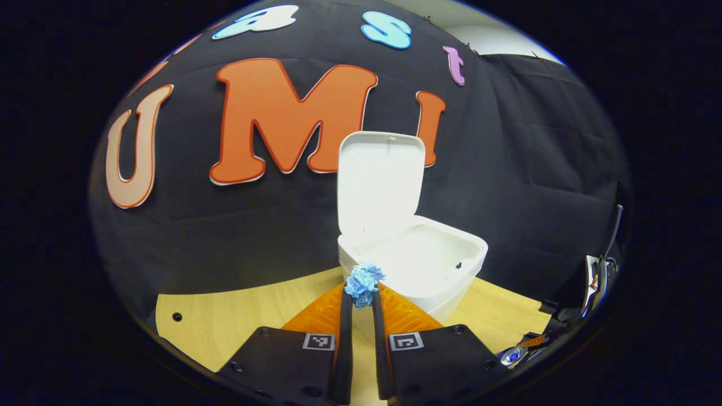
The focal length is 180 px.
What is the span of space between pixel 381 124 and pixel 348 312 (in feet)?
1.472

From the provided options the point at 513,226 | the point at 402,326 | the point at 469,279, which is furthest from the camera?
the point at 513,226

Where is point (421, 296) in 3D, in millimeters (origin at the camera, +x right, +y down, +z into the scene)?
(62, 104, 156)

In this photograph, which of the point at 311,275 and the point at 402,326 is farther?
the point at 311,275

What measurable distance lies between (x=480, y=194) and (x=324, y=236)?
1.988ft

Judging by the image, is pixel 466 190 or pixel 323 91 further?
pixel 466 190

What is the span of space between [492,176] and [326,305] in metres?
0.746

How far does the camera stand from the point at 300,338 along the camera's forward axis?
0.056 meters

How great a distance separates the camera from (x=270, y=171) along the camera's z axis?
32.6 centimetres

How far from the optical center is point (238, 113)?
23.5 centimetres

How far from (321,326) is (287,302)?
43.3cm

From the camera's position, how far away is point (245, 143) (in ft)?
0.885

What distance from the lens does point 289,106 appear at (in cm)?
28.5

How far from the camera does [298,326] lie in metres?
0.070

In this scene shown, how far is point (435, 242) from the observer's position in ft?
1.046

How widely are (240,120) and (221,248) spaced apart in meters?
0.310

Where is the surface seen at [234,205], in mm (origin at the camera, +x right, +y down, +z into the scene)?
(-256, -5, 306)

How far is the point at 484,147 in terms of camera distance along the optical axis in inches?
22.86

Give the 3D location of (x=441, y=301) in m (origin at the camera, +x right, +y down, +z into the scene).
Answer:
(0.101, 0.133, 0.179)

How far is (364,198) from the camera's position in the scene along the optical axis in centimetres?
30.0

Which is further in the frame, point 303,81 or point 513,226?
point 513,226

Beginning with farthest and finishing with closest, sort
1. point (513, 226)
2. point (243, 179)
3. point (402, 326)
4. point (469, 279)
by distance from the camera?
1. point (513, 226)
2. point (243, 179)
3. point (469, 279)
4. point (402, 326)

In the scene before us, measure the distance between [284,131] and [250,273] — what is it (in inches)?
15.53
